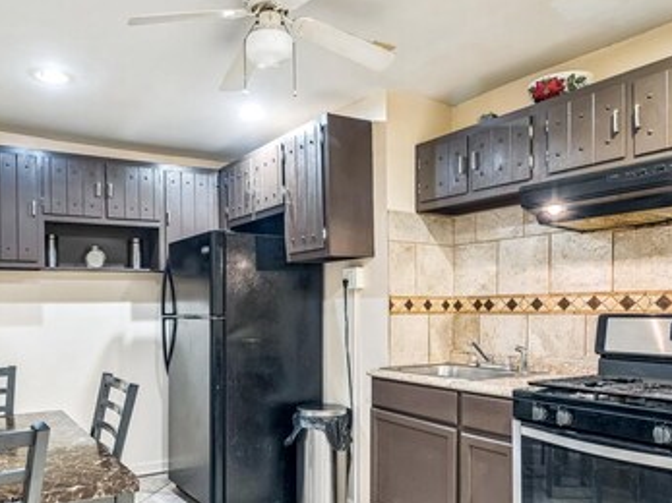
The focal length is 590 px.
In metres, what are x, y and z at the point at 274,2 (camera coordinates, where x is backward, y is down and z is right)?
(-2.09, -0.84, -0.22)

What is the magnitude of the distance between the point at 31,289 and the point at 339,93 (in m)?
2.34

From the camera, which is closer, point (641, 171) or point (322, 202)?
point (641, 171)

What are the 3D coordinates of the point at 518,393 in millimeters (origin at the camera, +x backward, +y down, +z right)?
(-2327, 552, 688)

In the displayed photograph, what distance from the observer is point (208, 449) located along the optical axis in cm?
330

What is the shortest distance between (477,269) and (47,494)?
260 centimetres

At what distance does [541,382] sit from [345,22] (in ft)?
5.43

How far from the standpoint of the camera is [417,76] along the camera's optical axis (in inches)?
126

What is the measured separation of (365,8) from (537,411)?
1683 mm

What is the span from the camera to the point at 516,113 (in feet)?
9.59

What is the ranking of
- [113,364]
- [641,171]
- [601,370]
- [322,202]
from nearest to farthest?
[641,171] → [601,370] → [322,202] → [113,364]

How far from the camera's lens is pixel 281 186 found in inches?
139

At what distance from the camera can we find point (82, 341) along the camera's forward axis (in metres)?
3.88

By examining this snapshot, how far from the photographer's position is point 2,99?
10.6 feet

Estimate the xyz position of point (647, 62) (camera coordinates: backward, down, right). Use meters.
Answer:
(-2.76, -0.79, 1.30)

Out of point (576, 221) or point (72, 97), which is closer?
point (576, 221)

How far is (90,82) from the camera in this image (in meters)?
3.03

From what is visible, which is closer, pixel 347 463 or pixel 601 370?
pixel 601 370

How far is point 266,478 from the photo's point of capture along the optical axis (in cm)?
336

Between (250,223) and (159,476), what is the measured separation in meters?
1.92

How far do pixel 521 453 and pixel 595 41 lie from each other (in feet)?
6.03

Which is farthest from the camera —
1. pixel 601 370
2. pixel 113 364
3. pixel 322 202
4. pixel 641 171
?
pixel 113 364

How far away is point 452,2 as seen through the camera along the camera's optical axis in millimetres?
2468
